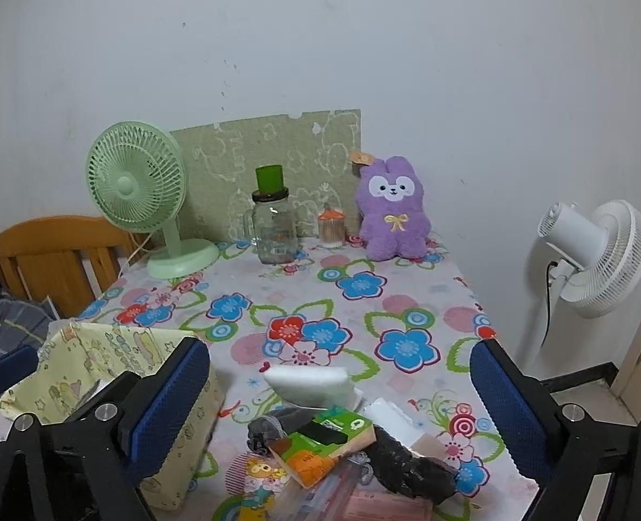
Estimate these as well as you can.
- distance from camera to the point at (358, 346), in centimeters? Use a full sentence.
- Measured from the camera, the point at (358, 346) is 41.2 cm away.
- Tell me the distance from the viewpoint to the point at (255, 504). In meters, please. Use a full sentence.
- The z-distance from the camera to the point at (255, 504) is 0.206 m.
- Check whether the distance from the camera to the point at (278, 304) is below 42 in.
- yes
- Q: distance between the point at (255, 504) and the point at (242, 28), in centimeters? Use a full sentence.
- Measured point to point, the point at (255, 504) and the point at (242, 28) are 79.9 cm apart.
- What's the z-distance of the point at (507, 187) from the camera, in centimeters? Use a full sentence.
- The distance from the camera to the point at (507, 187) is 69.4 cm.
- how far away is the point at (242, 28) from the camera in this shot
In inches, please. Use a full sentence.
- The camera is separated from the point at (242, 28) by 22.9 in.
